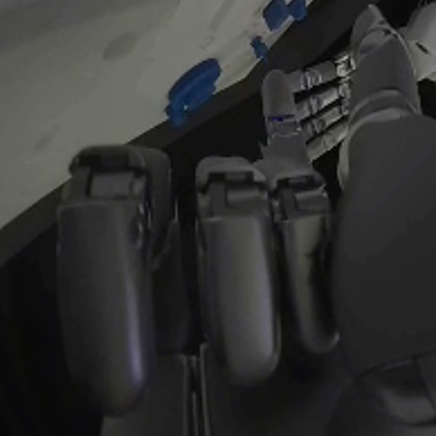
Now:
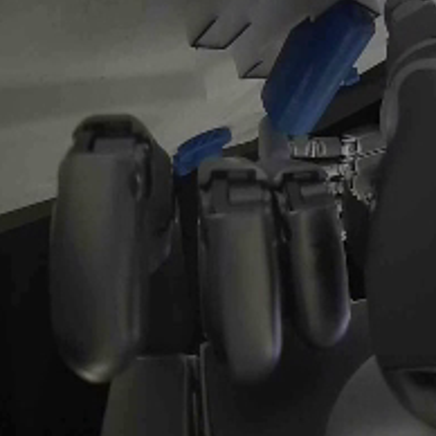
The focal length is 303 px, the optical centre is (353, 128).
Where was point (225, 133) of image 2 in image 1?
[214, 66]
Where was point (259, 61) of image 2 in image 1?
out of view
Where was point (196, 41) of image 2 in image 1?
out of view
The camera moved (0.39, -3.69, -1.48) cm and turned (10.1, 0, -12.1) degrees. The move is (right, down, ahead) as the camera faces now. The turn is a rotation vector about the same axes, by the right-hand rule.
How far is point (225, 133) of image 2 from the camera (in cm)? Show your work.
Match in image 1: (214, 66)
Lens distortion: too large to triangulate
Depth by eye ~ 31.3 cm
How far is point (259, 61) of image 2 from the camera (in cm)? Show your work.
Match in image 1: out of view, so can't triangulate
Depth by eye ~ 14.3 cm
